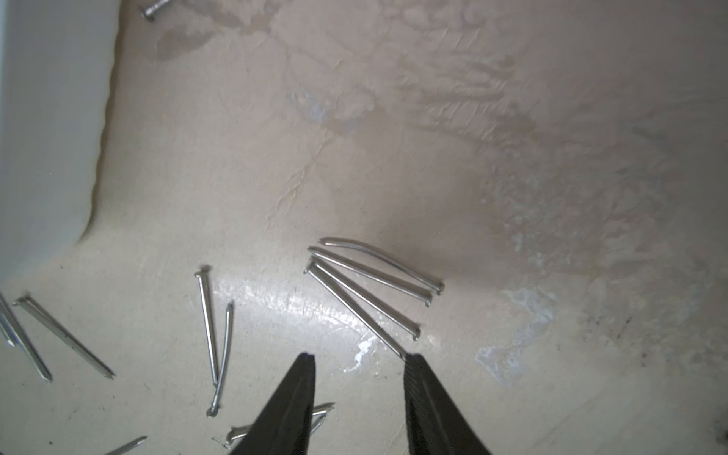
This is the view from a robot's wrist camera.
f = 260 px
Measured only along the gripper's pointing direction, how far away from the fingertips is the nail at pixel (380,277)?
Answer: 5.8 cm
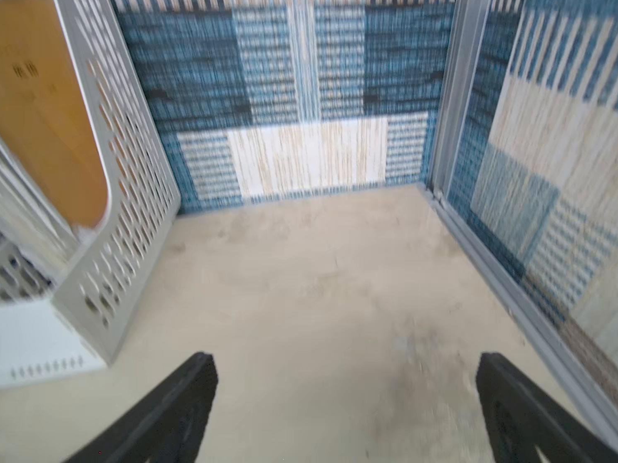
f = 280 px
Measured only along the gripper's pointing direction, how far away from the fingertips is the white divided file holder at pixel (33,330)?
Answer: 9.2 cm
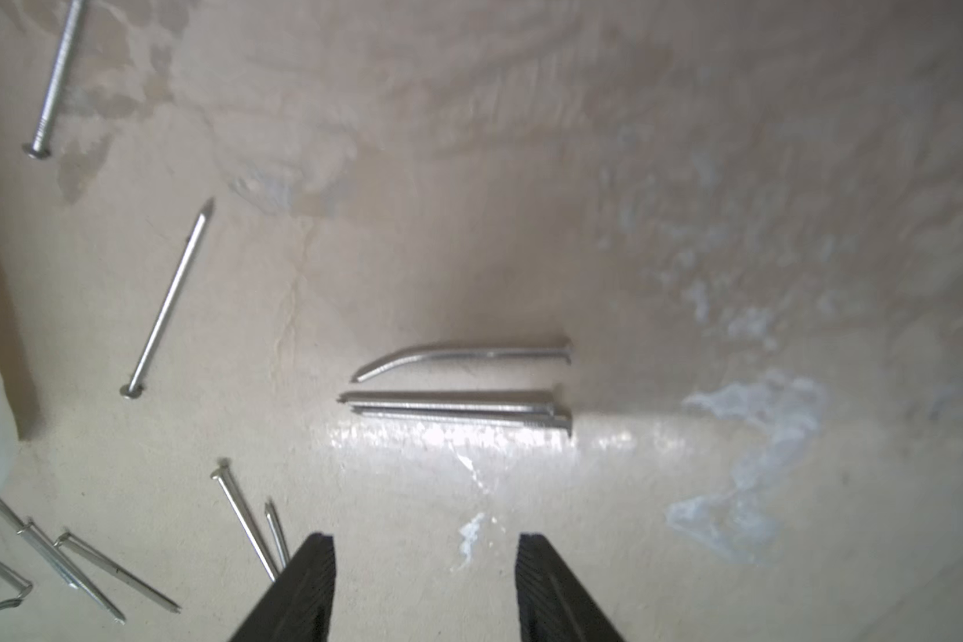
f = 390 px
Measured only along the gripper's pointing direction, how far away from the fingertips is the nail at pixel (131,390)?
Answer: 7.6 cm
